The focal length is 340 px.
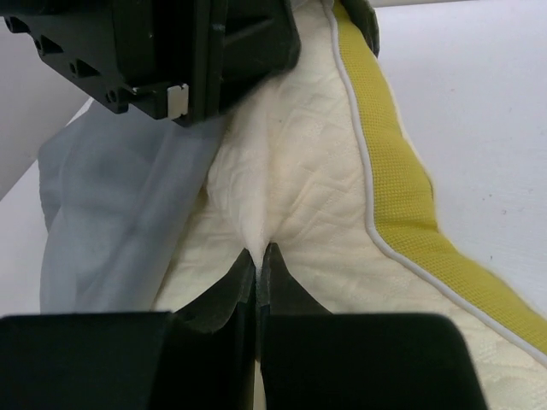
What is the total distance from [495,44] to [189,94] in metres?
0.414

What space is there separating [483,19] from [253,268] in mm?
468

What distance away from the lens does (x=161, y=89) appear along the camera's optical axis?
0.108m

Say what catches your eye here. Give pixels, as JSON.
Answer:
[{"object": "pillow", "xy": [299, 170]}]

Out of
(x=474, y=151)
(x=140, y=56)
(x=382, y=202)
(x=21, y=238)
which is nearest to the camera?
(x=140, y=56)

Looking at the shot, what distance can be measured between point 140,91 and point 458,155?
31.2 cm

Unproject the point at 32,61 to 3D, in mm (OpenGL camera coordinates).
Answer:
(-475, 286, -658)

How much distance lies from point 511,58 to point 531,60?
0.018 metres

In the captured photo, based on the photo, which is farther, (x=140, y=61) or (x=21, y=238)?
(x=21, y=238)

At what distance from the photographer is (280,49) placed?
14.2 cm

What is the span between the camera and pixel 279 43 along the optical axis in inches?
5.48

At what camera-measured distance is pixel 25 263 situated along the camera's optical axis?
46.9 centimetres

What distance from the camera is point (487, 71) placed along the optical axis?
0.366 m

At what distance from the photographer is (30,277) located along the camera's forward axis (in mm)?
450

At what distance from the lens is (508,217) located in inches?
11.03

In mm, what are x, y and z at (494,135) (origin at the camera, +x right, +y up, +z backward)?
(212, 69, -324)

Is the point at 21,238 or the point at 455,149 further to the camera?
the point at 21,238

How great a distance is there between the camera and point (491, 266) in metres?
0.264
